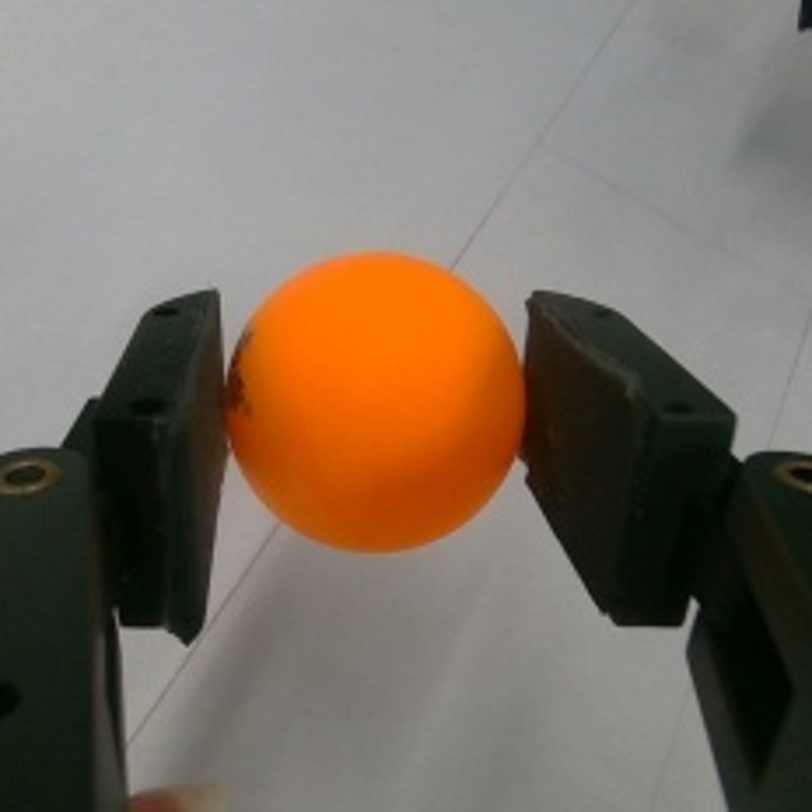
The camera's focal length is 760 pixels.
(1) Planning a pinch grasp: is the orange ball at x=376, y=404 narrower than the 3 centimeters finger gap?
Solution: No
